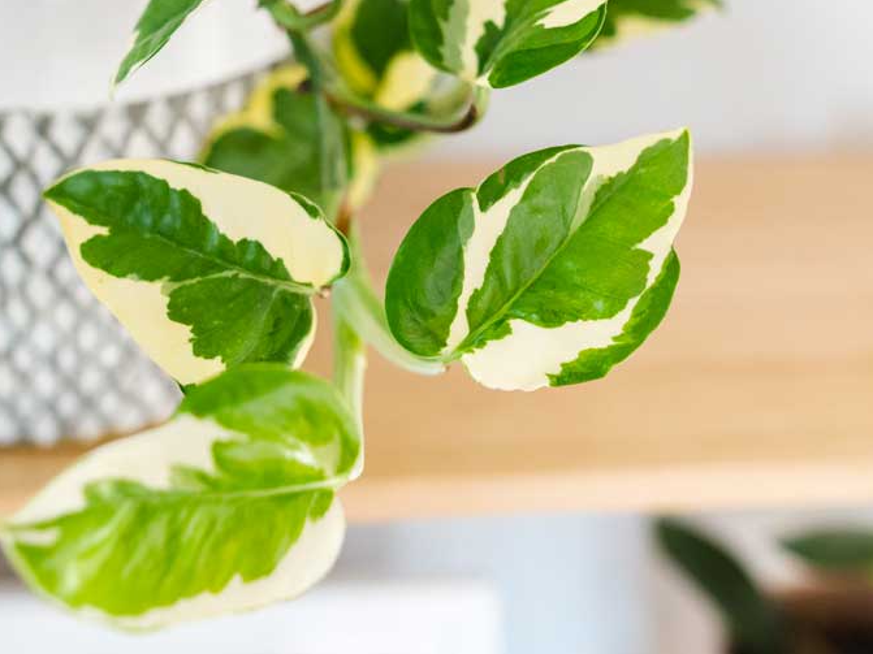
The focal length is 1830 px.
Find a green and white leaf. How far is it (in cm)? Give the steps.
Position in the image: (197, 506)
Edges: (27, 581), (355, 434)
Span in the image = √((355 - 27)² + (581 - 434)²) = 359 px
Real span ≈ 6.5 cm
Depth = focal length × real span / span in the image = 1830 × 6.5 / 359 = 33.1 cm
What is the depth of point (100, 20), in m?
0.448
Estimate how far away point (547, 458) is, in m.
0.508
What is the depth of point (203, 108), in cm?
47.2
